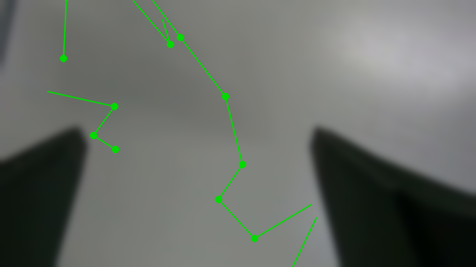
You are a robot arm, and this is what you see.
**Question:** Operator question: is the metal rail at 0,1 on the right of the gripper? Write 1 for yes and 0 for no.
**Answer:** 0

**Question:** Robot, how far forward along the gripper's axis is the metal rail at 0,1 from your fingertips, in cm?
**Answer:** 16.5

